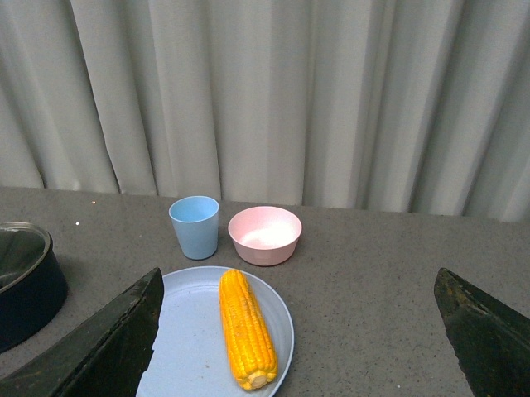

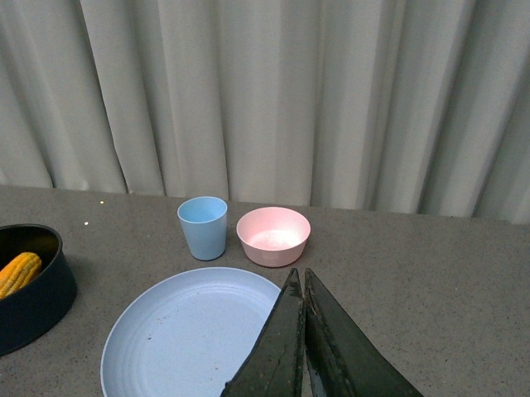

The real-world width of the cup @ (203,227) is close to 68mm.
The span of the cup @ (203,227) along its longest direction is 104mm.
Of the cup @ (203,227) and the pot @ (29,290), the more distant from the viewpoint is the cup.
